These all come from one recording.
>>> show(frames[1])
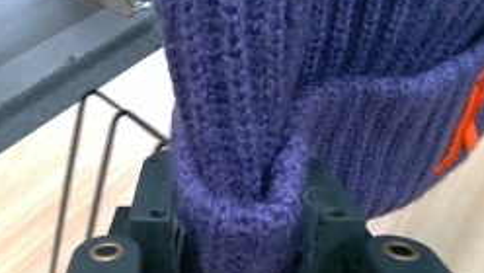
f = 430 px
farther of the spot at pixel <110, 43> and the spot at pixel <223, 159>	The spot at pixel <110, 43>.
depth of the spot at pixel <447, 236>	370 millimeters.
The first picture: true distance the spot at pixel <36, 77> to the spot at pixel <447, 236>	1413 millimeters.
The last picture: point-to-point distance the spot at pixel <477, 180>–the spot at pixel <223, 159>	407 millimeters.
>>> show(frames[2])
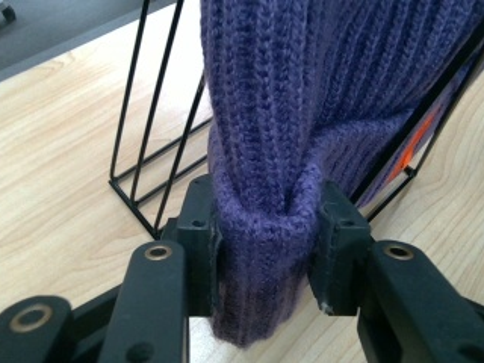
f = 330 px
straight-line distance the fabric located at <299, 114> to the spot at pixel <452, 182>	254 millimeters.
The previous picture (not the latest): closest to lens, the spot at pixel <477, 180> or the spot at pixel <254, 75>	The spot at pixel <254, 75>.
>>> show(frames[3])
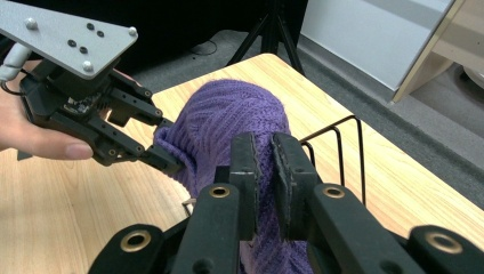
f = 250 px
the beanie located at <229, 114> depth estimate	144 millimeters.
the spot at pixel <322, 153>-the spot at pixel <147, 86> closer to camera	The spot at pixel <322, 153>.
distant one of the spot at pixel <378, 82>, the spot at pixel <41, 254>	The spot at pixel <378, 82>.
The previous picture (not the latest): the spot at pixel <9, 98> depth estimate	312 millimeters.
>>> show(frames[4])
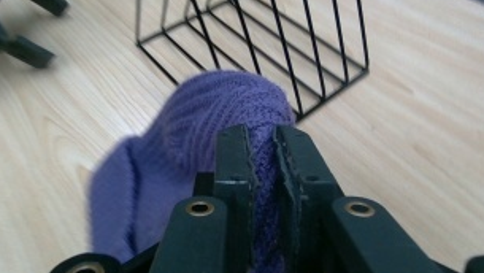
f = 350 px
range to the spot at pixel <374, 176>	281 millimeters.
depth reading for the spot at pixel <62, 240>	251 millimeters.
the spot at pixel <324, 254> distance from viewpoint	77 millimeters.
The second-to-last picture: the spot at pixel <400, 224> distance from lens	336 millimeters.
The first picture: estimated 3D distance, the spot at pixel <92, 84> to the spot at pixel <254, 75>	1464 millimeters.
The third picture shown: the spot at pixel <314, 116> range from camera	467 millimeters.
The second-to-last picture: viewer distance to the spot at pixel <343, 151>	414 millimeters.
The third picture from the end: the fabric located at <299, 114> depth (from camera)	71 millimeters.
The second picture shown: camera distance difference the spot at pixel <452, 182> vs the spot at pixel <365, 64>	187 millimeters.
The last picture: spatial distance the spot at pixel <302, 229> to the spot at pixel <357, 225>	16 millimeters.
